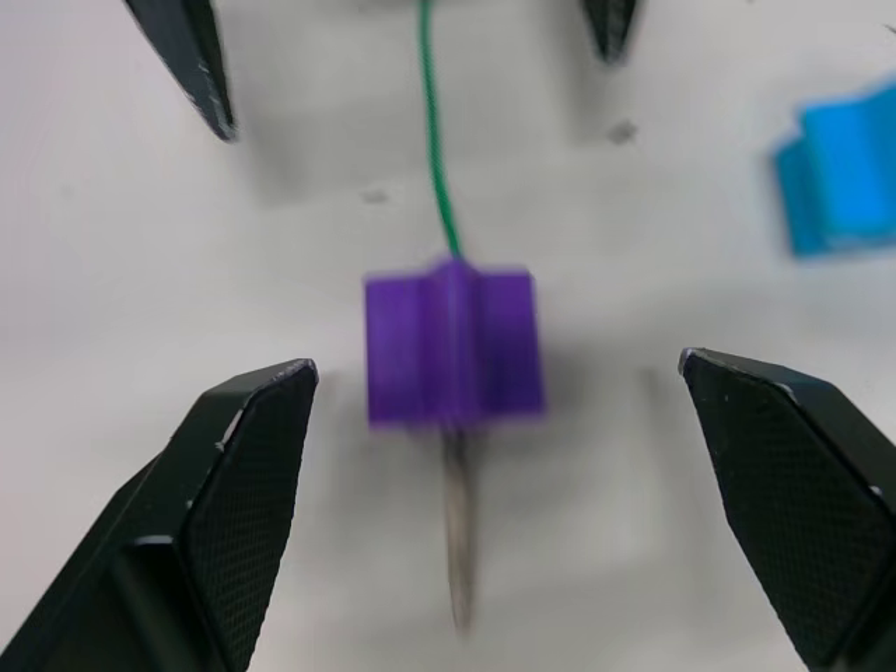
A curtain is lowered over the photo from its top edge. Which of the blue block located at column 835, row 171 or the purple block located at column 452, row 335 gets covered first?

the blue block

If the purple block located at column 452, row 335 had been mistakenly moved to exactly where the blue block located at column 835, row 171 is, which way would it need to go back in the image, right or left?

left

